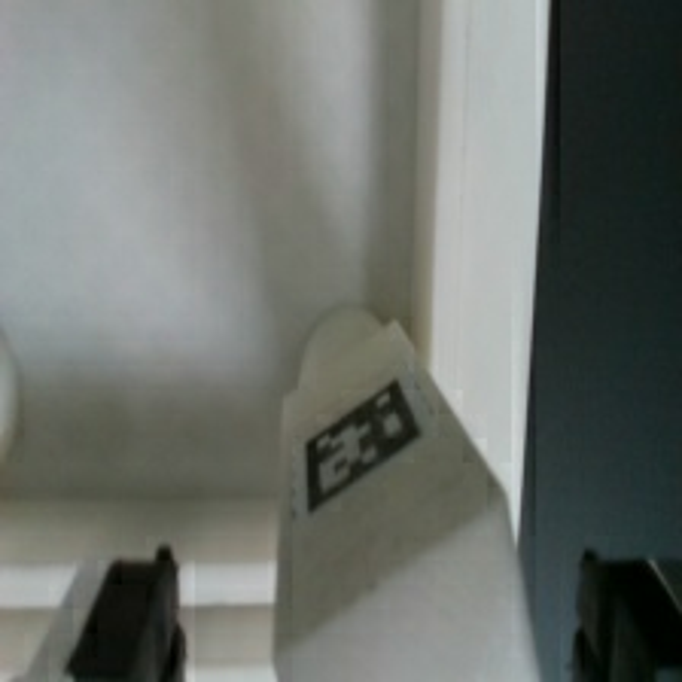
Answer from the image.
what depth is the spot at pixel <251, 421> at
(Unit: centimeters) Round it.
Approx. 15 cm

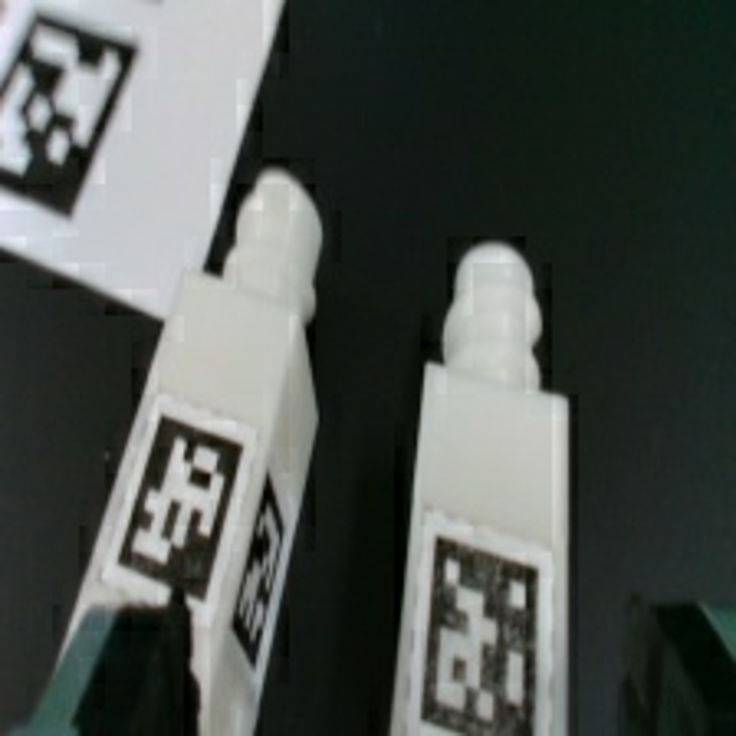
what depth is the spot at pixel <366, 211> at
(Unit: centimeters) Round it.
Approx. 16 cm

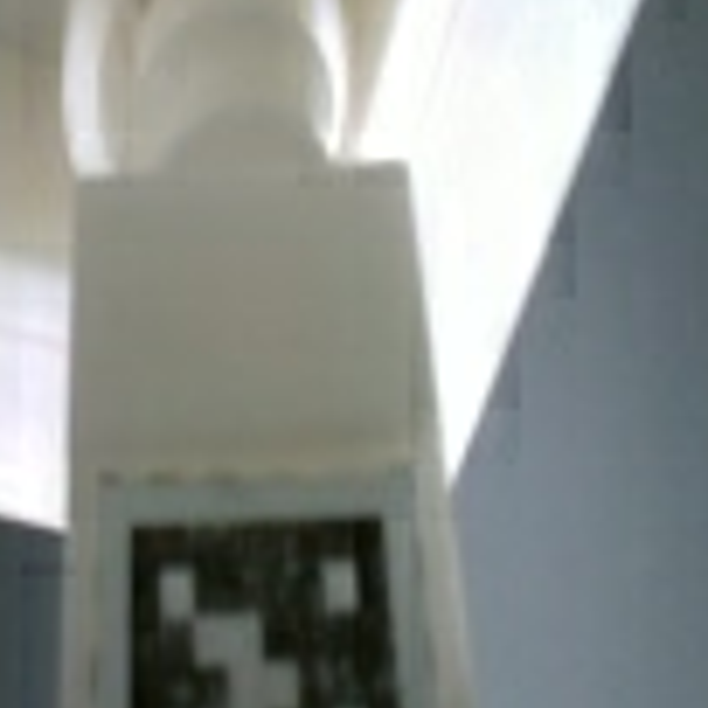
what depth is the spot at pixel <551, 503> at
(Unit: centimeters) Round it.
Approx. 21 cm

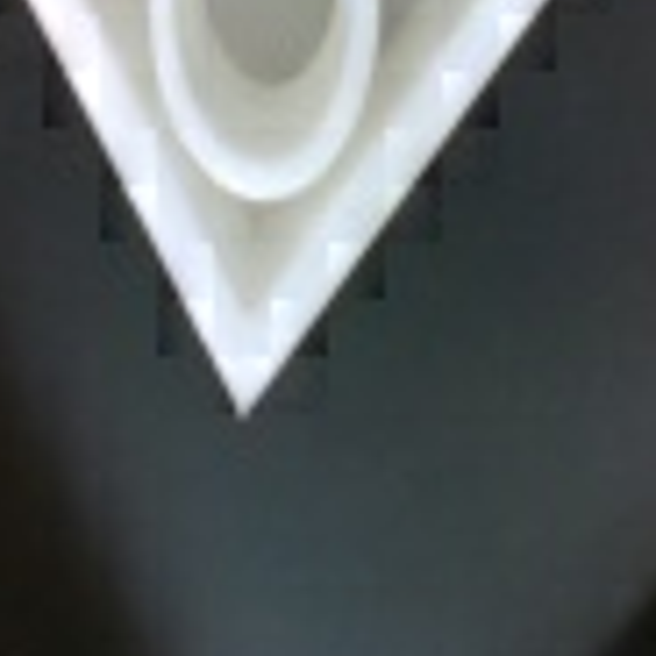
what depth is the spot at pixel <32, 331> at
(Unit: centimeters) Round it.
Approx. 19 cm

